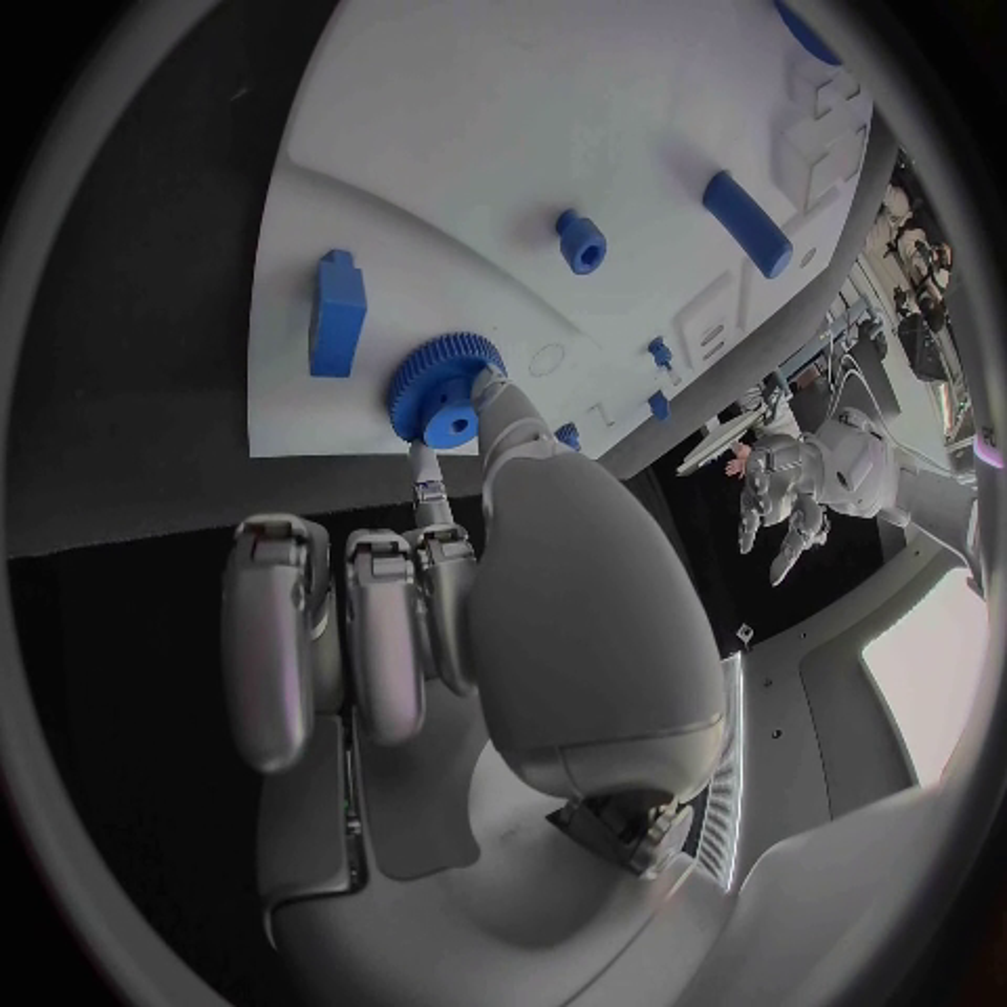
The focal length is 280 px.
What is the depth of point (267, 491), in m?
0.140
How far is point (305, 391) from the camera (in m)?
0.098
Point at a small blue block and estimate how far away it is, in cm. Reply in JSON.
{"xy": [336, 315], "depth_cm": 5.7}
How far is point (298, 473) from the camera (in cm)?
14.3
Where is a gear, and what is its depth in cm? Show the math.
Location: (435, 395)
Edges: (416, 442), (469, 335)
Apparent size = sqrt((469 - 416)**2 + (442 - 335)**2) = 119 px
Actual size ~ 4.9 cm
Depth = focal length * actual size / apparent size = 280 * 4.9 / 119 = 11.5 cm
